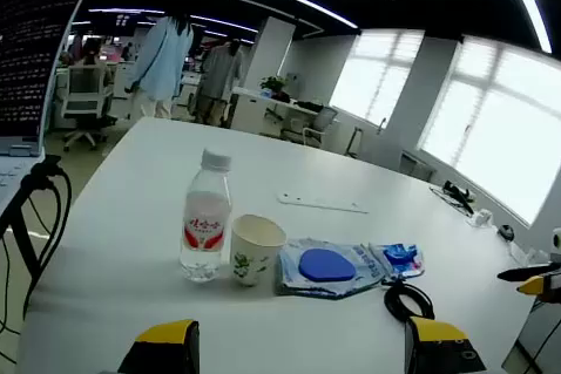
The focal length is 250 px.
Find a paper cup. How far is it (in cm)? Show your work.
Location: (259, 239)
Edge pixels: (236, 278), (265, 219)
Size in the image = sqrt((265 - 236)**2 + (278 - 219)**2) = 66 px
Physical size ~ 9.0 cm
Distance from the camera = focal length * physical size / size in the image = 250 * 9.0 / 66 = 34.1 cm
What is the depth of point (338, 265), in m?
0.428
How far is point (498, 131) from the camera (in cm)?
191.4
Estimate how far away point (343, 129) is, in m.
3.889
